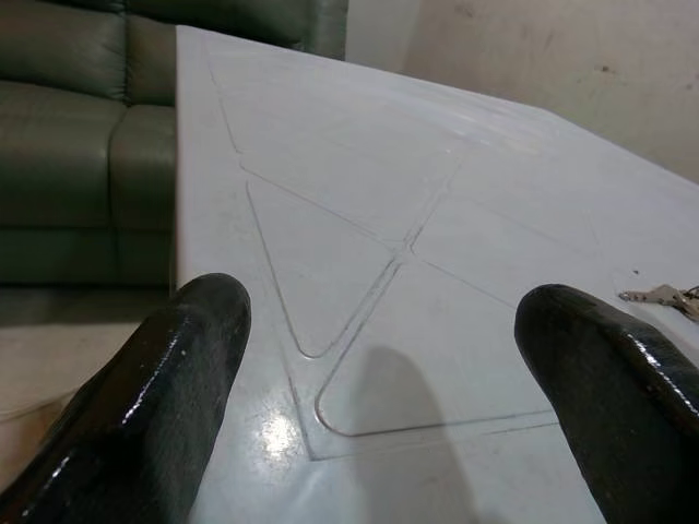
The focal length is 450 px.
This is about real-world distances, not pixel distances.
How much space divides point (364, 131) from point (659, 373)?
0.387 meters

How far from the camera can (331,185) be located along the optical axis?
28.3 centimetres

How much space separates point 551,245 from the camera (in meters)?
0.269

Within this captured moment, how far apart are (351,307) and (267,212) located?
7.8 centimetres

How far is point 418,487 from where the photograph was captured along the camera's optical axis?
11.7 centimetres

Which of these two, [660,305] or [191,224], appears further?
[660,305]

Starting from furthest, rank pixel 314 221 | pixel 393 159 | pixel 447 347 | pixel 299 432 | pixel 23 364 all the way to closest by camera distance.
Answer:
1. pixel 23 364
2. pixel 393 159
3. pixel 314 221
4. pixel 447 347
5. pixel 299 432

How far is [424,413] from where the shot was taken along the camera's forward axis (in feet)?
0.458

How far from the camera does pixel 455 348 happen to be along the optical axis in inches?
6.73

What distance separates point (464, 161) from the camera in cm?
42.7

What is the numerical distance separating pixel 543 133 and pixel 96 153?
82.9 cm

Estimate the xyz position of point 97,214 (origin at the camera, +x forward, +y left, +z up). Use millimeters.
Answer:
(918, 535, 97)

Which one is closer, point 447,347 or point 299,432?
point 299,432

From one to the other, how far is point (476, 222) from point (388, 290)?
0.118 meters

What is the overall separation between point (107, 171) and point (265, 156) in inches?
29.40

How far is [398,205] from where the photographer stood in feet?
0.940

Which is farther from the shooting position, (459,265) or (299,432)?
(459,265)

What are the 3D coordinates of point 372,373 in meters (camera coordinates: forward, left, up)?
(0.149, -0.005, -0.037)

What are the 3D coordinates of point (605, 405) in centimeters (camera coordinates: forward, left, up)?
(7.3, -4.1, -2.4)

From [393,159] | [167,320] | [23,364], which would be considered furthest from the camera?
[23,364]

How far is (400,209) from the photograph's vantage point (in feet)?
0.926

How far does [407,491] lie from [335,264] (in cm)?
10.8

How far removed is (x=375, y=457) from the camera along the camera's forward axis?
122 millimetres
